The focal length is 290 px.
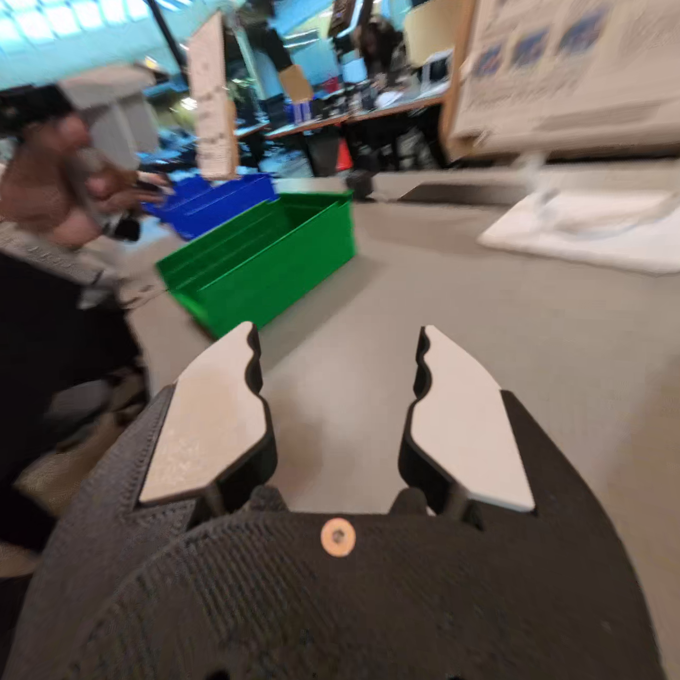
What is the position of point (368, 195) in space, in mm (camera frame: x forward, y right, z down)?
(690, 70, -350)

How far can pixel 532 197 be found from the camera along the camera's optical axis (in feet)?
1.567

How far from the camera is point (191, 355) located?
1.434 ft

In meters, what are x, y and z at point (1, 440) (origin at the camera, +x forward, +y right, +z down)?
(0.285, -0.339, 0.100)

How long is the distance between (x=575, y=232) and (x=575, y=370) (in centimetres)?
23.4

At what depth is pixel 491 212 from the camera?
1.610 feet

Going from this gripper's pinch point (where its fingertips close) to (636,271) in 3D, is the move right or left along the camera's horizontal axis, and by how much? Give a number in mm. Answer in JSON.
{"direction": "right", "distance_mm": 319}

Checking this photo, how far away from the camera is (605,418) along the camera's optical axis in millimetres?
213

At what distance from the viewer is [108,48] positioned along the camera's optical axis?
4.373m

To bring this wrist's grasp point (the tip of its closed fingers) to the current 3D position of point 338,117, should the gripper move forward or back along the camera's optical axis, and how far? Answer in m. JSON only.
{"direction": "forward", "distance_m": 1.902}

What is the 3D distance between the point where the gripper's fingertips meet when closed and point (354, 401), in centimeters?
16.0

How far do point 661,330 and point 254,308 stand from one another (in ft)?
1.431

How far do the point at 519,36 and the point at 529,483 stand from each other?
430 mm

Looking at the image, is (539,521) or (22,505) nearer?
(539,521)

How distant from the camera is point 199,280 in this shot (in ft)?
1.719

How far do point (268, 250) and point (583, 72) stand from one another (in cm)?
36.2

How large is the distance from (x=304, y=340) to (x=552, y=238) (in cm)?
36.0

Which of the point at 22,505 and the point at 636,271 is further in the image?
the point at 22,505

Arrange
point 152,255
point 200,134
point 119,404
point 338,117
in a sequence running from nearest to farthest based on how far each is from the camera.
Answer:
point 152,255
point 200,134
point 119,404
point 338,117

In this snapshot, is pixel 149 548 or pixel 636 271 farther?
pixel 636 271

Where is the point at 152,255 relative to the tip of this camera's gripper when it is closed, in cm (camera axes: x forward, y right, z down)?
(77.0, -60.3, -26.4)

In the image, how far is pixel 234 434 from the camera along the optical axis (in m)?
0.073

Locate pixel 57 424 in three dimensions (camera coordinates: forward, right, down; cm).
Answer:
(32.1, -31.7, 9.5)

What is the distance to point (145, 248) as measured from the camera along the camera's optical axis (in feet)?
3.314

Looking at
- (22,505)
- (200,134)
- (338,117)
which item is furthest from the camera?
(338,117)

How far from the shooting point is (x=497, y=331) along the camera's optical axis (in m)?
0.302

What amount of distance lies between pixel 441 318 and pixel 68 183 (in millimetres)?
381
